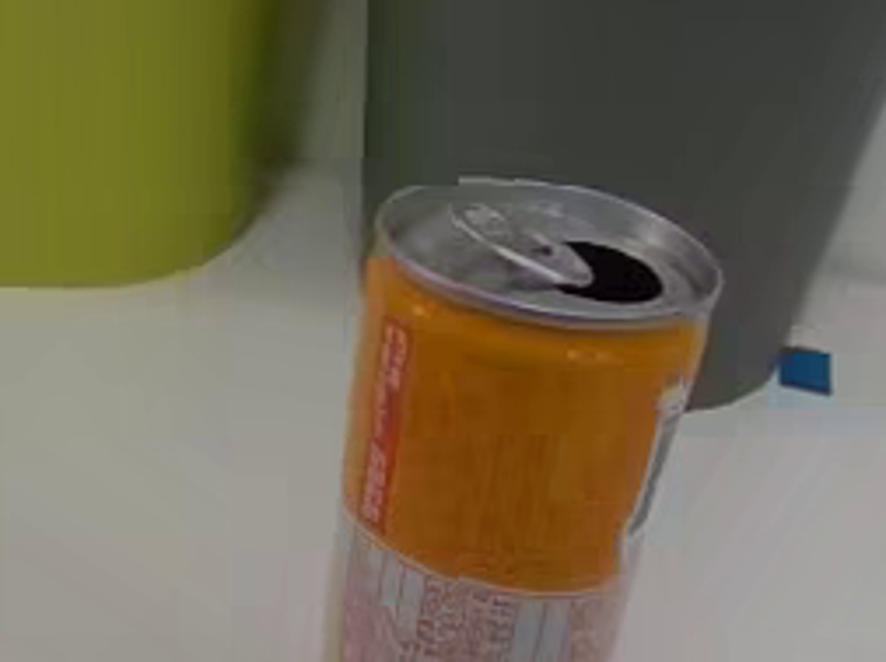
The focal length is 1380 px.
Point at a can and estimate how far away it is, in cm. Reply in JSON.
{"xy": [516, 404], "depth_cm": 19.1}
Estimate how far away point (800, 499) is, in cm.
41.6
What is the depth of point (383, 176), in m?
0.460
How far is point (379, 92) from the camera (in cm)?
45.0
